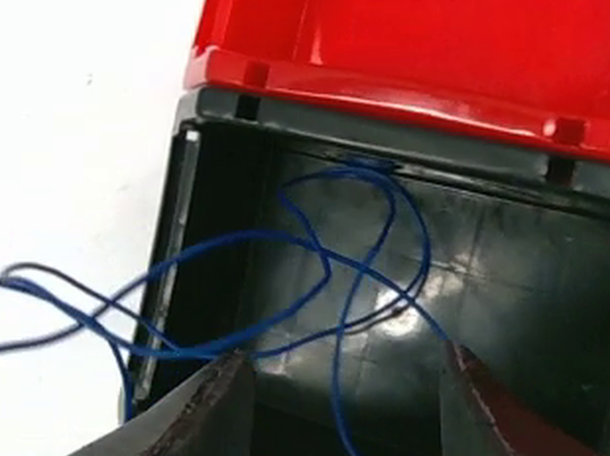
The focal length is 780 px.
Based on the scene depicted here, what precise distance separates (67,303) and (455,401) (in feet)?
0.85

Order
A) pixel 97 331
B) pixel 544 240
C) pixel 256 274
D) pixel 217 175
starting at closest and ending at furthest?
pixel 544 240 < pixel 217 175 < pixel 256 274 < pixel 97 331

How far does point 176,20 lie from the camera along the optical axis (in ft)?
1.08

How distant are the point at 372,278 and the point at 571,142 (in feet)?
0.37

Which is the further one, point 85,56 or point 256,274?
point 85,56

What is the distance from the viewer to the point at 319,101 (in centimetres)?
21.4

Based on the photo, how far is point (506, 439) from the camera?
9.3 cm

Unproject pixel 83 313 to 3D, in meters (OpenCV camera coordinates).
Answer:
(-0.094, 0.037, 0.339)

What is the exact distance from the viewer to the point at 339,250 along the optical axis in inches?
11.48

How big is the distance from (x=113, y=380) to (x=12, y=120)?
125 millimetres

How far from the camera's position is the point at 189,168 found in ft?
0.89

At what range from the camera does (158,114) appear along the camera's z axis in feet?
1.08

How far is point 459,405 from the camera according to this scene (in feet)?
0.36

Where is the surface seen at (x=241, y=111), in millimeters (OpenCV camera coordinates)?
(-18, -33, 223)

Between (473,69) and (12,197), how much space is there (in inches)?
8.30

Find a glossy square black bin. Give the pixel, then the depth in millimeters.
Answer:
[546, 291], 259 millimeters

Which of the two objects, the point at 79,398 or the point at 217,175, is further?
the point at 79,398

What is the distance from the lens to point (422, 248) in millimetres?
278
